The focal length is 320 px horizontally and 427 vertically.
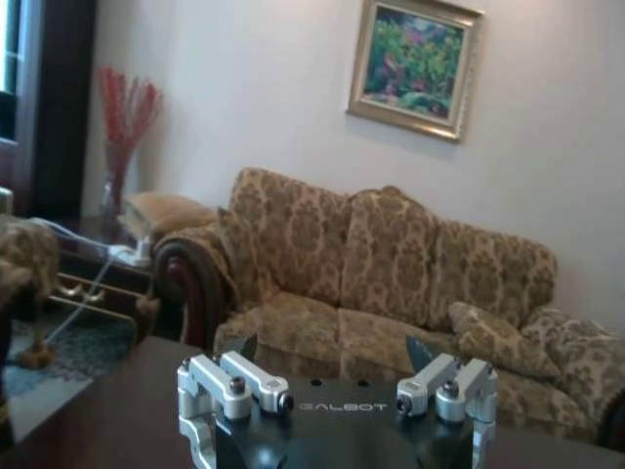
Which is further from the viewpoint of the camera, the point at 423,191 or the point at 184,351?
the point at 423,191

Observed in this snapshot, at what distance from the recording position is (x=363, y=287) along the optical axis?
1.87m

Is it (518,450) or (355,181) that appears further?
(355,181)

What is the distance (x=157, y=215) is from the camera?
67.81 inches

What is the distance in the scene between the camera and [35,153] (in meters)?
1.87

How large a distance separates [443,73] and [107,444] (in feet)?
7.44

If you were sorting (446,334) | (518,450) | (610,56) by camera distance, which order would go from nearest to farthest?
1. (518,450)
2. (446,334)
3. (610,56)

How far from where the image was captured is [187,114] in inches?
87.08

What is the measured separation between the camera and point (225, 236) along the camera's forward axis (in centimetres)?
145.4

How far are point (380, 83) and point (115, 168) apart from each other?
1.79m

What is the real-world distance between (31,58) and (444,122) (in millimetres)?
2514

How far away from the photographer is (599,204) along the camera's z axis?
2136 mm

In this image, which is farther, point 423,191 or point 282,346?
point 423,191

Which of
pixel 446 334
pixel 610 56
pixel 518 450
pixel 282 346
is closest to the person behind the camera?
pixel 518 450

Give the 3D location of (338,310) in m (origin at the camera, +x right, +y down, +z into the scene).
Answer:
(0.128, 0.318, 1.820)

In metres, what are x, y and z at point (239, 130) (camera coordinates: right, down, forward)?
(-0.530, -0.551, 2.205)

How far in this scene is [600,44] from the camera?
6.814ft

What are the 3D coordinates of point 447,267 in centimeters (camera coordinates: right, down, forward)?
(78.8, 13.9, 189.3)

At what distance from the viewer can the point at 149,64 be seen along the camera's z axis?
2.20 meters

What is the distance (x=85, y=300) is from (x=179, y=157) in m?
1.01

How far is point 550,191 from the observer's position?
2145 mm

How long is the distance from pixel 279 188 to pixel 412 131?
3.184 feet

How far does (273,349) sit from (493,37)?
6.793ft
